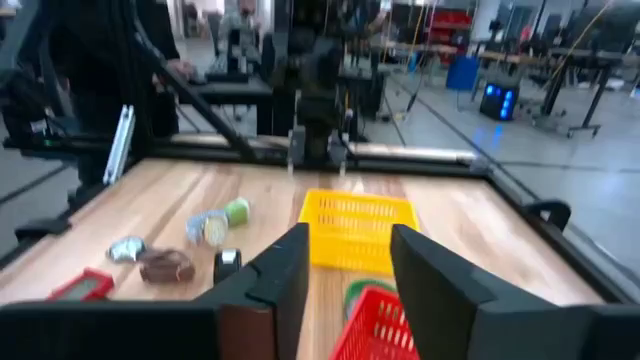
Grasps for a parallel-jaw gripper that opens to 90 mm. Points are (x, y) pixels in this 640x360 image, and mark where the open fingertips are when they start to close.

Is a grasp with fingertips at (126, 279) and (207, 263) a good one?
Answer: Yes

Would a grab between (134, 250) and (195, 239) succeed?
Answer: No

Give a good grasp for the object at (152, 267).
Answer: [[127, 277], [204, 261]]

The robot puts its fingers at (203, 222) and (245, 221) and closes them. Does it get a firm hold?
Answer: No

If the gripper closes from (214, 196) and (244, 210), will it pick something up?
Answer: No

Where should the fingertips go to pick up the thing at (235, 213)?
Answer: [[203, 211], [235, 228]]

